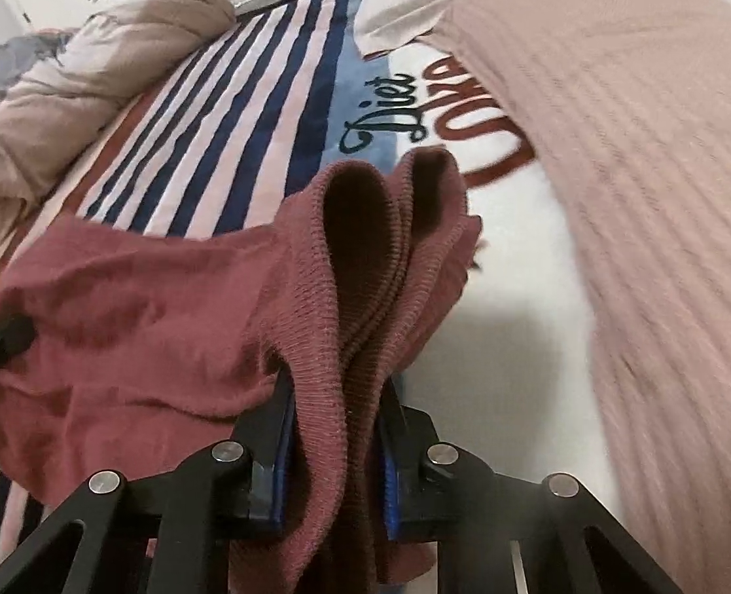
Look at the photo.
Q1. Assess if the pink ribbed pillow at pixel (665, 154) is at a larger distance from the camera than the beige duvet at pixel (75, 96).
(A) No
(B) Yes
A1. (A)

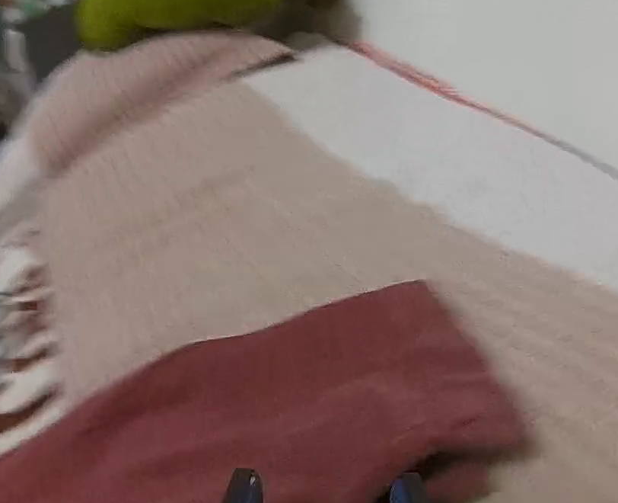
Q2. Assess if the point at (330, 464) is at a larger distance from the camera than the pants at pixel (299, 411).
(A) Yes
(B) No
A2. (B)

